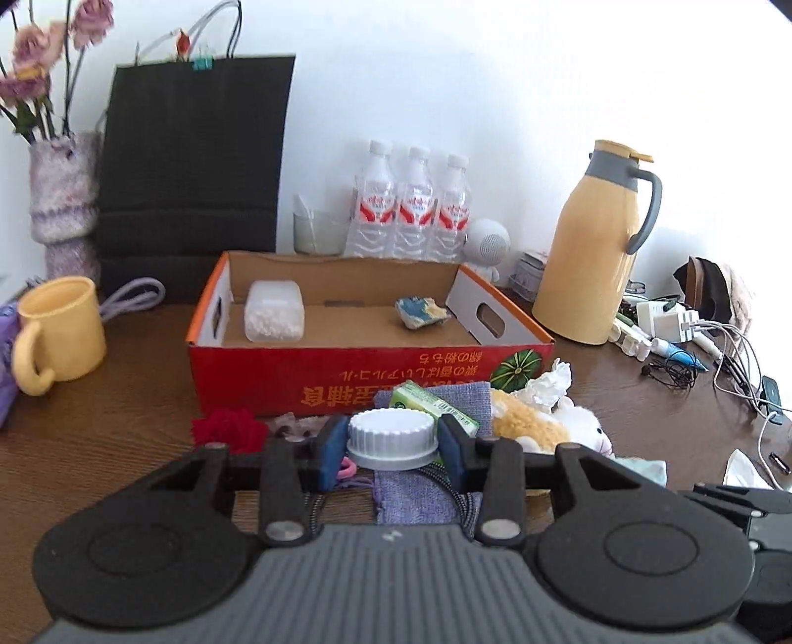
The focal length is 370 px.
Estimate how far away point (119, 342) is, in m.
0.334
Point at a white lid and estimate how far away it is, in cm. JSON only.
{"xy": [386, 439], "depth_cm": 11.9}
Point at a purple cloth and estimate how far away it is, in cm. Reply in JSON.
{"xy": [408, 497], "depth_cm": 23.4}
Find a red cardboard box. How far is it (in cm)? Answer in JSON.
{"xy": [356, 349], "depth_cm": 27.8}
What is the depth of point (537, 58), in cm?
49.6
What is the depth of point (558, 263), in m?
0.520
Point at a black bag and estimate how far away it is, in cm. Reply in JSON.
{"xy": [193, 141], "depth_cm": 35.7}
